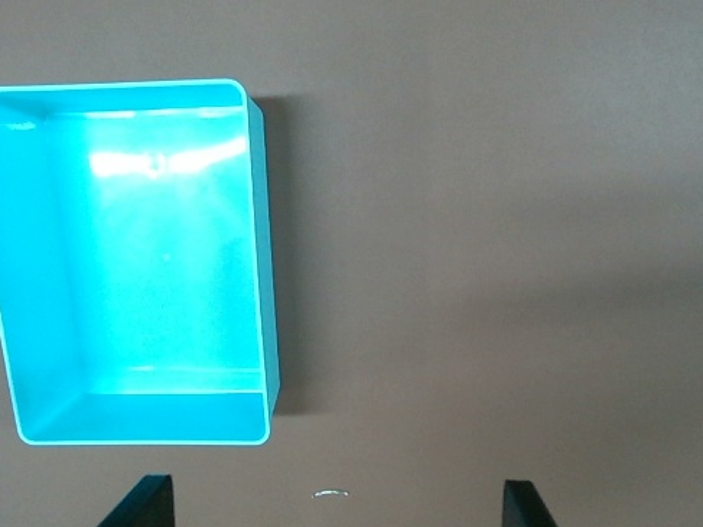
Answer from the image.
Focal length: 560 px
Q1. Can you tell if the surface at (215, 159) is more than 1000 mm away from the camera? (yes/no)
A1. no

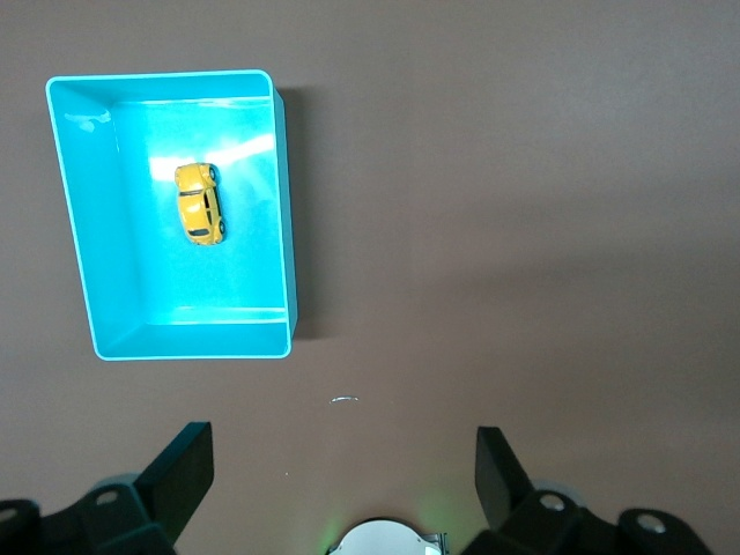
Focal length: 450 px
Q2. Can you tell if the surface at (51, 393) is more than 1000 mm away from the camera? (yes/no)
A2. no

